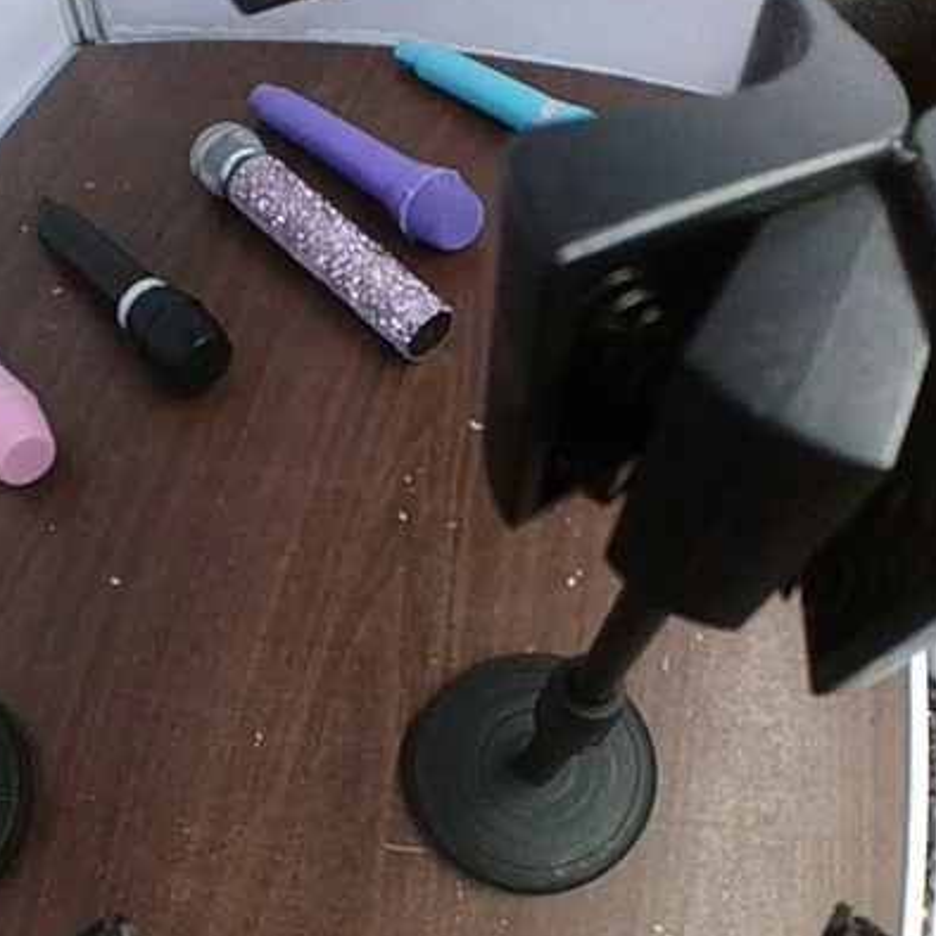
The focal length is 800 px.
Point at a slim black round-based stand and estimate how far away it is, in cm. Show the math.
Position in the image: (576, 792)
Edges: (511, 657), (615, 863)
Span in the image = sqrt((615 - 511)^2 + (863 - 657)^2) = 231 px
True span ≈ 10.3 cm
Distance = focal length * true span / span in the image = 800 * 10.3 / 231 = 35.7 cm
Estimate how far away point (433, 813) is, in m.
0.328
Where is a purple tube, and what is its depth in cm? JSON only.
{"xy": [426, 198], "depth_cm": 44.6}
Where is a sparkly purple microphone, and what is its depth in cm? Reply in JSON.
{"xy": [310, 229], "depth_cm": 44.4}
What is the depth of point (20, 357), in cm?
43.7
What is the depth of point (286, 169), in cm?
46.6
